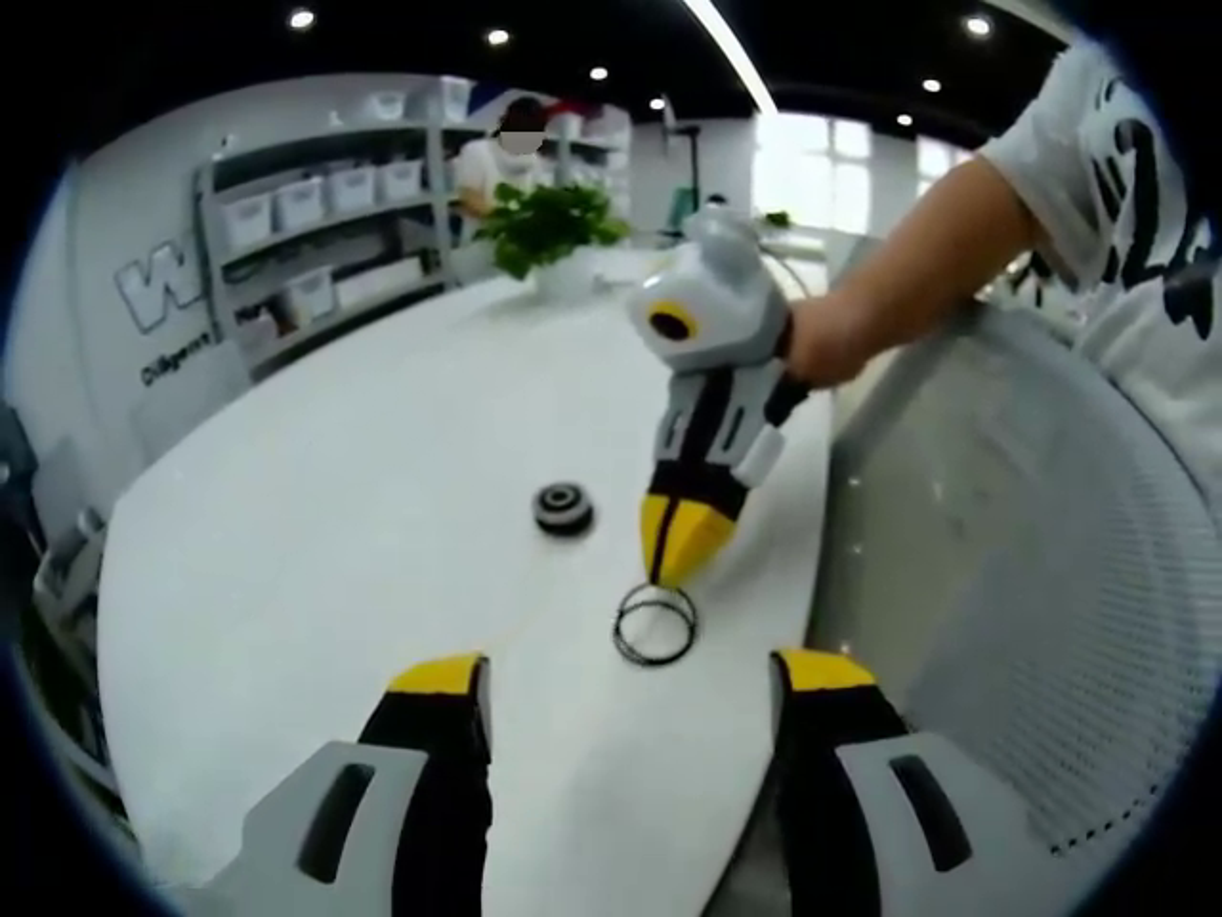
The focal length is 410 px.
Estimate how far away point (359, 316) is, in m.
2.202
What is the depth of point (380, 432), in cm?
41.7
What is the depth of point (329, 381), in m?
0.609
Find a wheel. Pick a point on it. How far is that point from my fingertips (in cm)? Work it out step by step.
Where the fingertips would meet: pixel (635, 658), depth ~ 11.6 cm
Wheel: pixel (562, 509), depth ~ 27.2 cm
Forward = object depth - fingertip depth = 27.2 - 11.6 = 15.6 cm
Right of the fingertips ~ -4.5 cm
Down from the fingertips ~ -3.1 cm
Distance = sqrt(forward**2 + right**2 + down**2) = sqrt(15.6**2 + (-4.5)**2 + (-3.1)**2) = 16.5 cm
